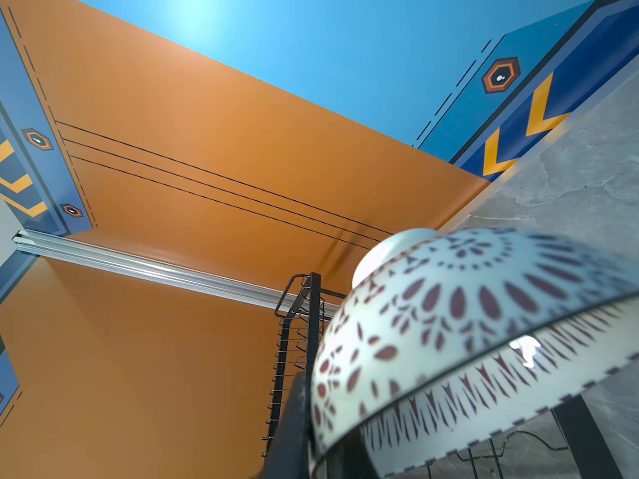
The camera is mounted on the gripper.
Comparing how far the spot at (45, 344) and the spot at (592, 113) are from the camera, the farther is the spot at (45, 344).
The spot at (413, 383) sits 5 cm from the camera.
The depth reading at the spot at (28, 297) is 66 cm.
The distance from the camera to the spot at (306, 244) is 69 cm.
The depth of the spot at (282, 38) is 35 cm.
